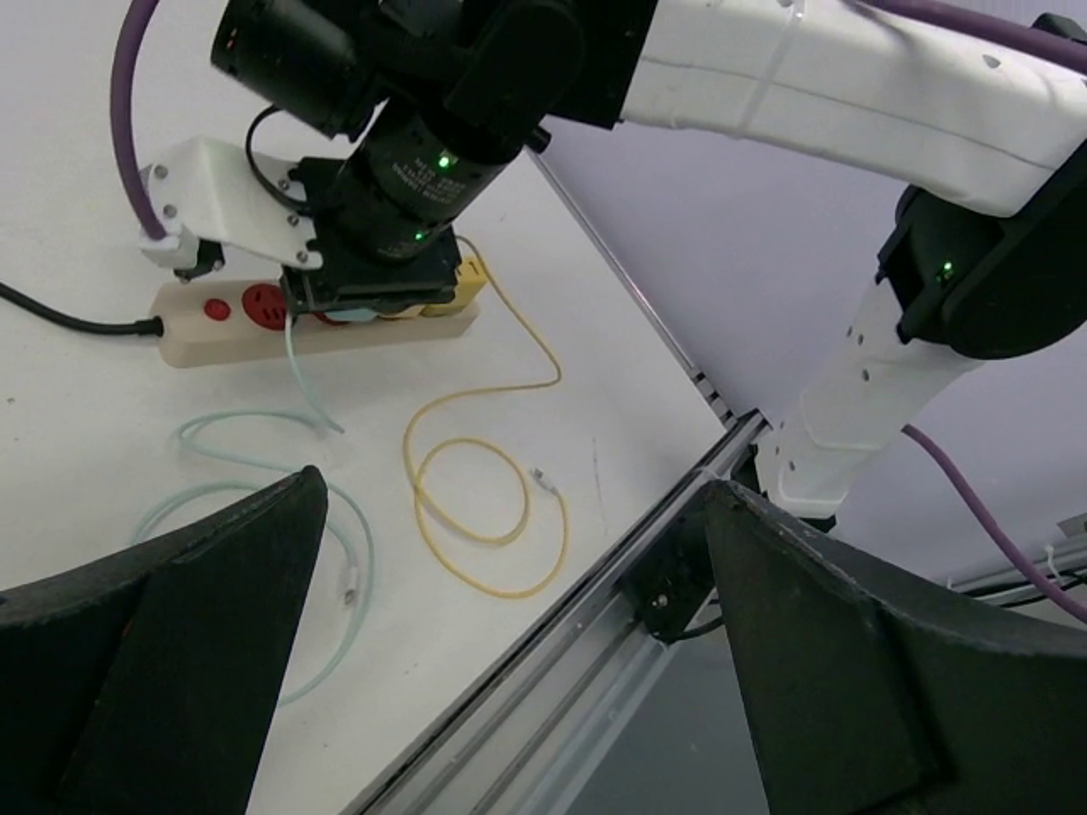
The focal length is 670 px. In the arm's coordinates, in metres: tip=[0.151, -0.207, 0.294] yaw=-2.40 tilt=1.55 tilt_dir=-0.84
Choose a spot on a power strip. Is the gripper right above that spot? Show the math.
Power strip: at (221, 321)
Going straight down, the gripper lands at: (189, 723)
Gap right in the picture ≈ -0.060 m (as if seen from straight overhead; perspective puts the point's pixel right of the landing spot)
Gap up in the picture ≈ 0.220 m
Picture right, in the arm's axes = (cos(yaw), sin(yaw)) = (cos(-2.40), sin(-2.40)) = (-0.737, -0.675)
Picture up, in the arm's axes = (-sin(yaw), cos(yaw)) = (0.675, -0.737)
Move = gap right × picture right + gap up × picture up = -0.060 × (-0.737, -0.675) + 0.220 × (0.675, -0.737) = (0.193, -0.122) m
Target = tip + move = (0.151, -0.207) + (0.193, -0.122) = (0.344, -0.329) m
Length of the move = √(0.193² + (-0.122)²) = 0.228 m
Lined up (within 0.02 m)? 0.228 ≥ 0.02, so no
